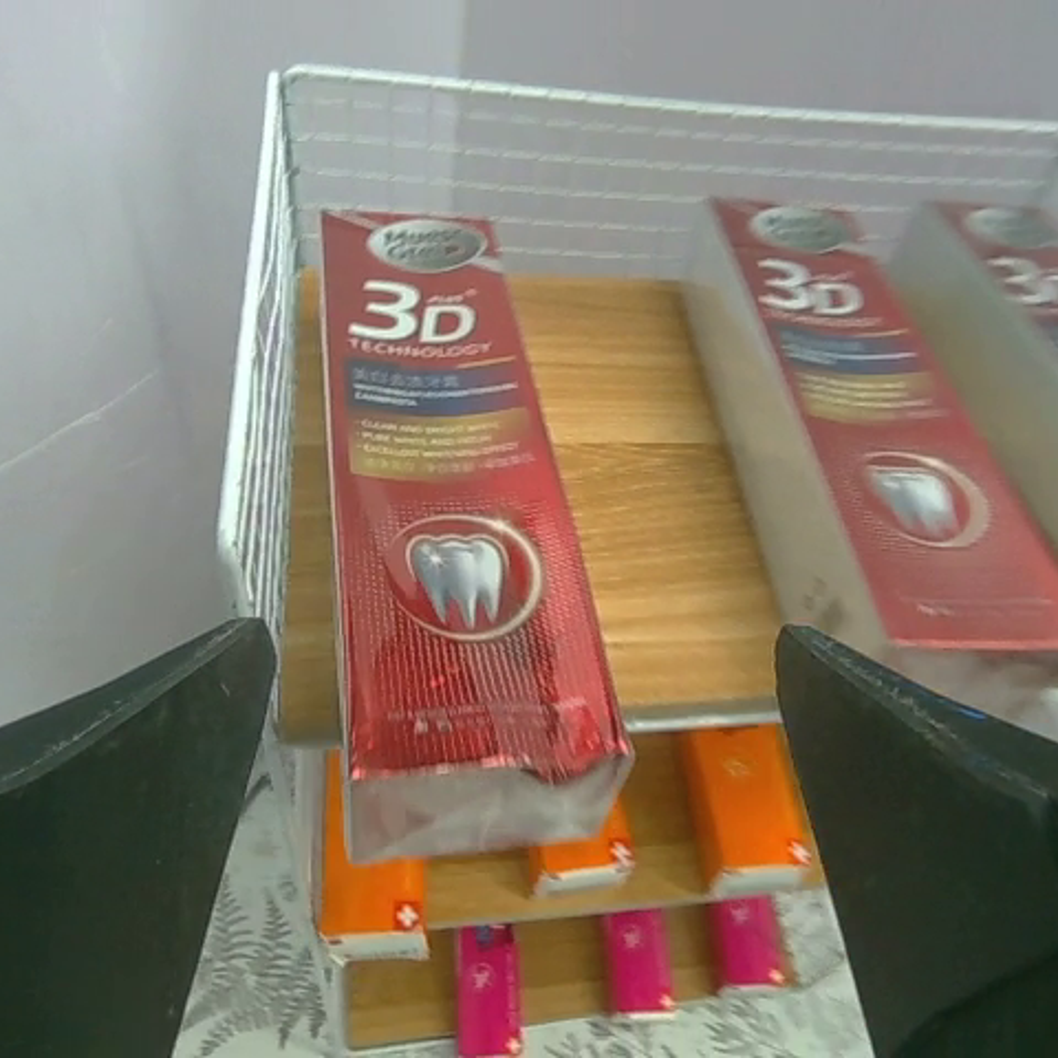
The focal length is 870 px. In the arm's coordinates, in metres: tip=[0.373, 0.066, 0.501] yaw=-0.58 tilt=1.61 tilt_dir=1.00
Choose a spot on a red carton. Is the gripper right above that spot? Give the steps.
Red carton: pixel (481, 715)
Going straight down, the gripper lands at: (503, 707)
Gap right in the image ≈ -0.003 m
Gap up in the image ≈ -0.002 m
Image right, in the arm's axes = (cos(yaw), sin(yaw)) = (cos(-0.58), sin(-0.58)) = (0.836, -0.548)
Image up, in the arm's axes = (-sin(yaw), cos(yaw)) = (0.548, 0.836)
Move = gap right · image right + gap up · image up = -0.003 · (0.836, -0.548) + (-0.002) · (0.548, 0.836) = (-0.004, 0.000) m
Target = tip + move = (0.373, 0.066) + (-0.004, 0.000) = (0.369, 0.066) m
Distance to move = √((-0.004)² + 0.000²) = 0.004 m
Lined up (within 0.02 m)? 0.004 < 0.02, so yes
